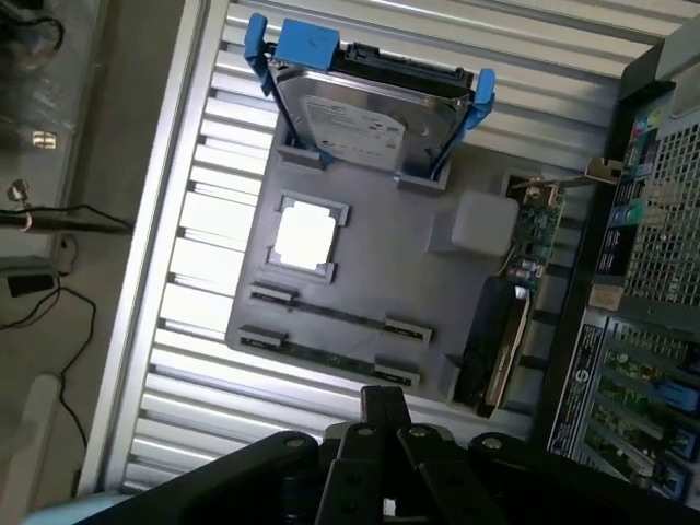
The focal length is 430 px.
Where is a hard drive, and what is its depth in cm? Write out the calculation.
Location: (358, 104)
Endpoints: (259, 78), (465, 131)
Size in the image = √((465 − 259)² + (131 − 78)²) = 213 px
Real size ≈ 11.0 cm
Depth = focal length × real size / size in the image = 430 × 11.0 / 213 = 22.2 cm
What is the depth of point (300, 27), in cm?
19.7
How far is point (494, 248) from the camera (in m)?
0.211
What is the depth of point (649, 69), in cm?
29.9
